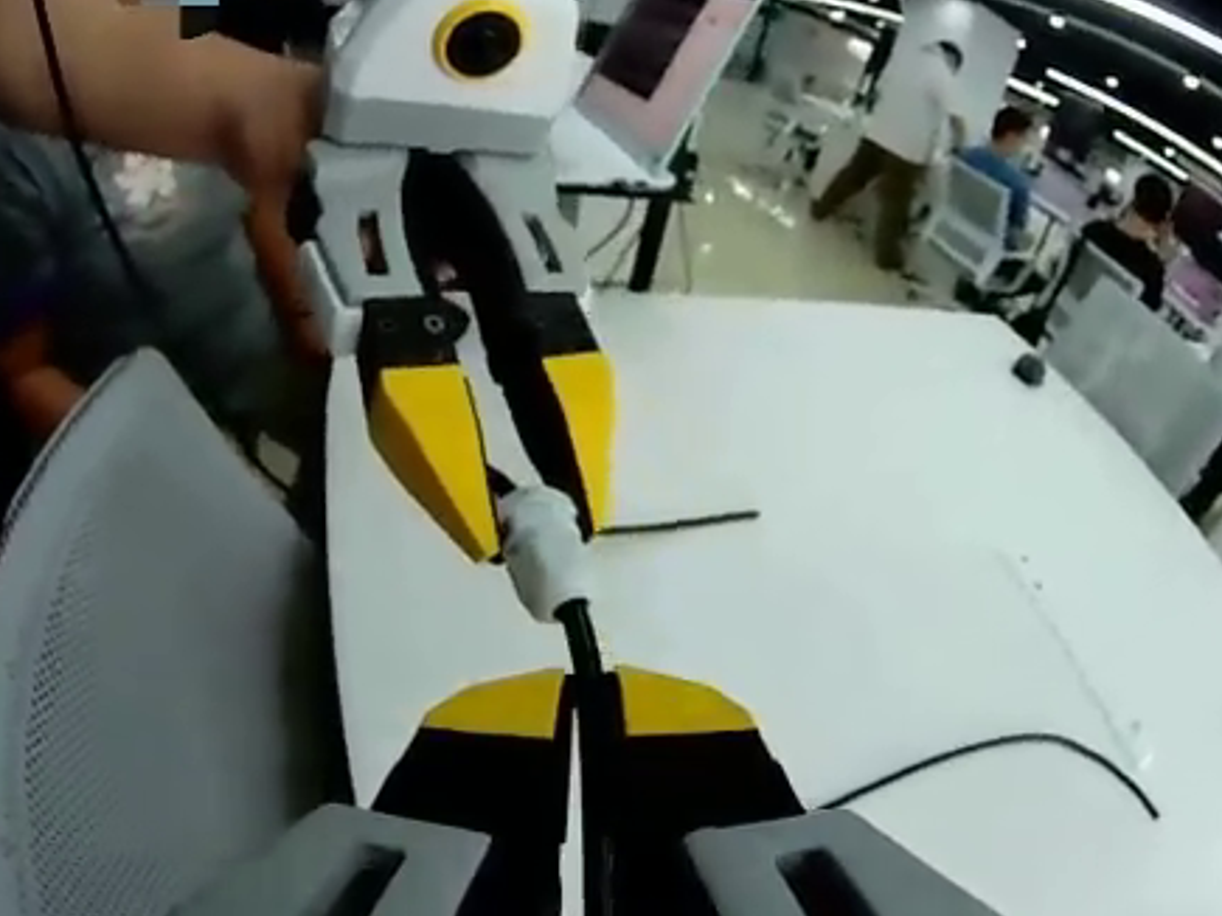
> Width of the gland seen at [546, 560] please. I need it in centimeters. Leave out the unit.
2.0
